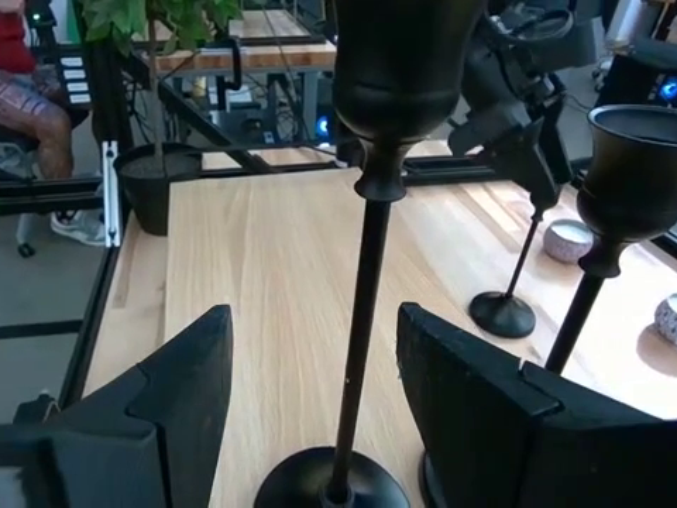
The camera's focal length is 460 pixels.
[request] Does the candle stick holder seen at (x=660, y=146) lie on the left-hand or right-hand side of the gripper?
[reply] right
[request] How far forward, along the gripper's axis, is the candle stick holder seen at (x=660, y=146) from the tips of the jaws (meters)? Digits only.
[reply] 0.015
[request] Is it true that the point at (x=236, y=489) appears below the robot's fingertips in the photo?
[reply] yes
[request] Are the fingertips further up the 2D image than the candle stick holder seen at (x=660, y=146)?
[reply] no
